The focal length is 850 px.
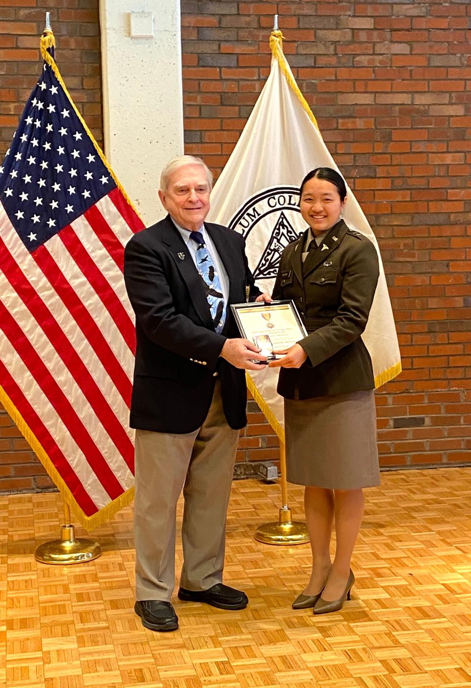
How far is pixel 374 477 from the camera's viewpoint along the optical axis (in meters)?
2.89

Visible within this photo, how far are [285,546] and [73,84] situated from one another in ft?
8.67

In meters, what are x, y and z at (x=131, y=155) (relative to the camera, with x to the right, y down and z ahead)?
(-0.55, -0.99, 4.48)

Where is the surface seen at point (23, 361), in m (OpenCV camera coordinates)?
(-0.89, 0.07, 3.57)

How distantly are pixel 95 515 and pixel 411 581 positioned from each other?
1345mm

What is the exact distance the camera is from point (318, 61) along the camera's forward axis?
4.73 m

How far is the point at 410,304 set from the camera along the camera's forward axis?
4938 millimetres

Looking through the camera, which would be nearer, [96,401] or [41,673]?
[41,673]

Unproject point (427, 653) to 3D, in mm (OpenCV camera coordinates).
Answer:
(593, 956, 2645)

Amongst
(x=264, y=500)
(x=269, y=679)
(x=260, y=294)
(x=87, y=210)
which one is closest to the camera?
(x=269, y=679)

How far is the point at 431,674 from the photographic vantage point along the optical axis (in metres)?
2.51

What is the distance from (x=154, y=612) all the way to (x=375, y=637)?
2.41 ft

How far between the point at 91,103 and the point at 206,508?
250 centimetres

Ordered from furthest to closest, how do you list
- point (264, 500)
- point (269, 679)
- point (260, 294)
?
point (264, 500)
point (260, 294)
point (269, 679)

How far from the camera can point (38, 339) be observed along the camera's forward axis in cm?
359

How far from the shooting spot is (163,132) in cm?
450

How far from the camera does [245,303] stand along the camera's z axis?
284cm

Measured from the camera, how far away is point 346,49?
4746mm

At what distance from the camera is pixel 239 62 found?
468 cm

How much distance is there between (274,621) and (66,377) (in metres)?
1.36

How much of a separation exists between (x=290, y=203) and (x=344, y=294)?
43.5 inches

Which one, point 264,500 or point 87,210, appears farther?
point 264,500
